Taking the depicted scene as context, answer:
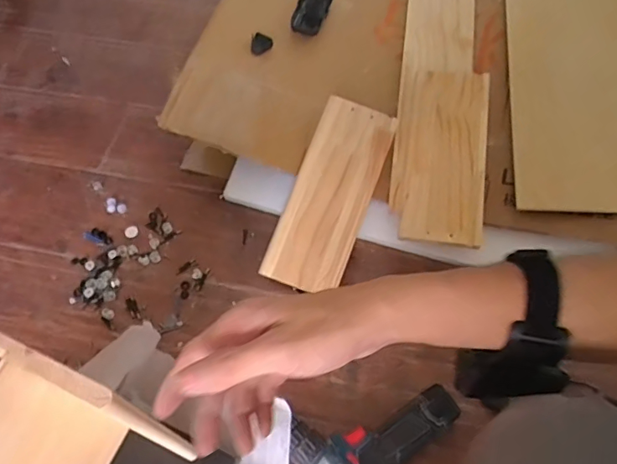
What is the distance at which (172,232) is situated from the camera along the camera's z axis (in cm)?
79.9

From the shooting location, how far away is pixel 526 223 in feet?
2.39

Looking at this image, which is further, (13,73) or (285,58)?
(13,73)

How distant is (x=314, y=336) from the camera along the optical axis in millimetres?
304

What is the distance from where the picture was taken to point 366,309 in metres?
0.31

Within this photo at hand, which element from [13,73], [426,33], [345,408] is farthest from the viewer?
[13,73]

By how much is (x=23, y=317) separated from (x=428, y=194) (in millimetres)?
621

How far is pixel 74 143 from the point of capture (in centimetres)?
90.9

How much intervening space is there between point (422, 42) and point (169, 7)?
1.734 feet

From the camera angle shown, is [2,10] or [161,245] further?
[2,10]

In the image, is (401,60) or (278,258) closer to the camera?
(278,258)

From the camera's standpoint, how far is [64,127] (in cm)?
92.2

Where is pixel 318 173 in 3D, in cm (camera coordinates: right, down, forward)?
(1.5, -8.6, 75.2)

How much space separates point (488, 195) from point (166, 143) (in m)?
0.54

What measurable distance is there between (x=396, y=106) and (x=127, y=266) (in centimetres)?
48.5

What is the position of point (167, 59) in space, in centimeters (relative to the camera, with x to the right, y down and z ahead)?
(-27.0, -32.8, 97.4)

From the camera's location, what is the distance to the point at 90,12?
1.06 meters

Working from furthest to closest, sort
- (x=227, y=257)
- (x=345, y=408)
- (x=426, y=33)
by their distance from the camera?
(x=426, y=33) → (x=227, y=257) → (x=345, y=408)

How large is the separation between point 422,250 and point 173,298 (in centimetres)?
37.1

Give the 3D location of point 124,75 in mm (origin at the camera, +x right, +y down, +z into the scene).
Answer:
(-352, -299, 970)

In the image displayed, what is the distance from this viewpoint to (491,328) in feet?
1.05

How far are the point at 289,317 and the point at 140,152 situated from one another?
2.208 ft

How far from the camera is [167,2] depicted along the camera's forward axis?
3.454 ft
